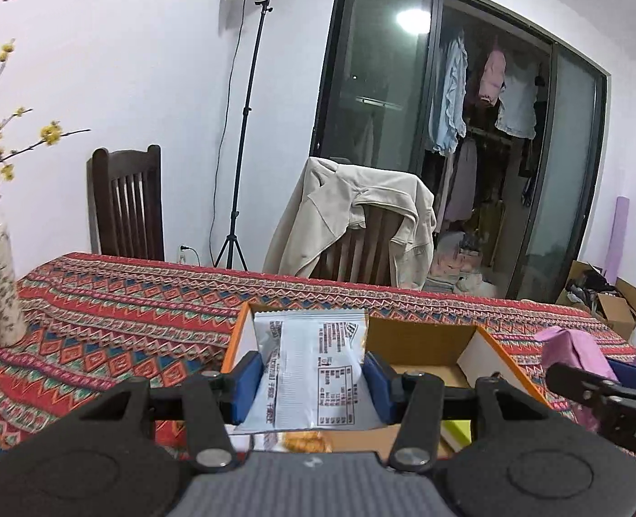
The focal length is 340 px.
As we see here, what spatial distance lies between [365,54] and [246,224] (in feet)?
4.183

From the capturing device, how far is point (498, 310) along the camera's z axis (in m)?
0.688

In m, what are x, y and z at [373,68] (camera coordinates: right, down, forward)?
(0.340, -1.177, 1.843)

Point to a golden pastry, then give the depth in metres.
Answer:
[305, 440], 0.269 metres

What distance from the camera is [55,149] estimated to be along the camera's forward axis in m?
0.517

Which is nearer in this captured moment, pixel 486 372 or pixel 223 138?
pixel 486 372

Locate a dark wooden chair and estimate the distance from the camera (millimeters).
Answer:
(129, 205), 870 millimeters

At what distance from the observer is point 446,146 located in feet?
7.976

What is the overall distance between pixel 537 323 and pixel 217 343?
67.1 cm

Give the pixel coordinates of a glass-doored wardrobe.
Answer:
(476, 121)

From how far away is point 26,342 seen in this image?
0.313 m

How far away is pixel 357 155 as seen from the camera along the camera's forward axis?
6.711 feet

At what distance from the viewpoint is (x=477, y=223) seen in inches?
149.97

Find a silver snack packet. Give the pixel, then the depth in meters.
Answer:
[312,364], 0.135 meters

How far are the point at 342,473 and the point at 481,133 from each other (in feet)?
11.710

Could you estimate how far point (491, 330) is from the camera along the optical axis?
582 mm

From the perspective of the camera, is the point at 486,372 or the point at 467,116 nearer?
the point at 486,372

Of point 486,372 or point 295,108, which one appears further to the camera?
point 295,108

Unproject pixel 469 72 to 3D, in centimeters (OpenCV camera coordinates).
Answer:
(128.2, -159.7, 236.6)

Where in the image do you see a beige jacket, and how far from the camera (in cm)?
(352, 214), 120.4 cm

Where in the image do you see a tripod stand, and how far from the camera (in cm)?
(245,121), 163.2 cm

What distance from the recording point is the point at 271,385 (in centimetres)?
12.7

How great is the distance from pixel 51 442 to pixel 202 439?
0.035 meters
